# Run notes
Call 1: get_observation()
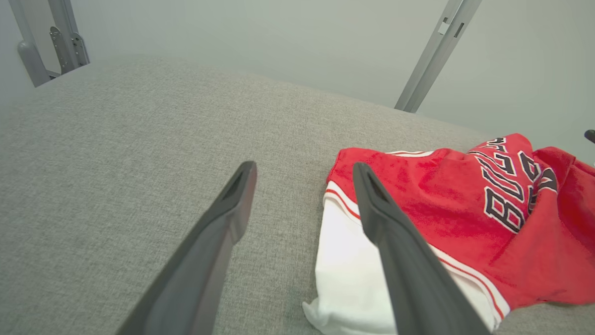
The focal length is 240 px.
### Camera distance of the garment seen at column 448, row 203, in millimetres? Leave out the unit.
209

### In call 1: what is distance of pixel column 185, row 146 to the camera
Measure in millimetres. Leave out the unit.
232

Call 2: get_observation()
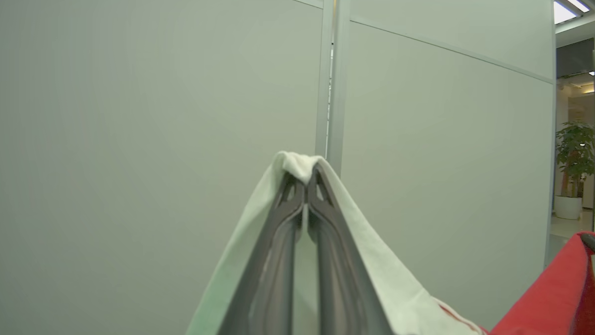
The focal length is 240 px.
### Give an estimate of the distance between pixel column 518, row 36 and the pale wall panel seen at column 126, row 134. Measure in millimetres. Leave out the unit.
1303

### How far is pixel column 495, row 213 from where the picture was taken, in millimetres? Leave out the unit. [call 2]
838

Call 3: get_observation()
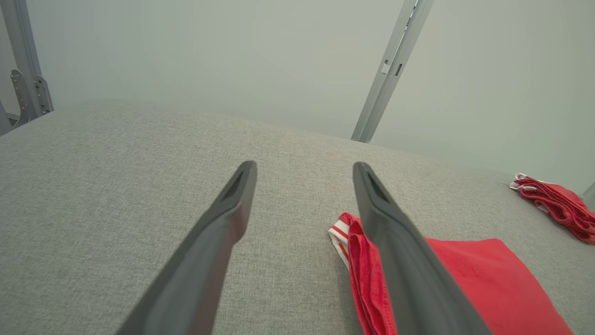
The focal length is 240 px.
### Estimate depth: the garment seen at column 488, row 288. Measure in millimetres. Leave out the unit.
204

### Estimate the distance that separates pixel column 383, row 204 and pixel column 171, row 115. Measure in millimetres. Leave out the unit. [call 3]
411

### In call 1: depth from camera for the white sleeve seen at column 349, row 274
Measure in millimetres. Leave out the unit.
163

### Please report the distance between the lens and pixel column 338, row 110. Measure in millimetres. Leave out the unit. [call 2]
607

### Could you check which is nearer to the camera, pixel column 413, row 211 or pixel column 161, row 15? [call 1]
pixel column 413, row 211

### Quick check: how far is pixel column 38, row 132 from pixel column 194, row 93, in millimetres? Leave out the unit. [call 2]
269

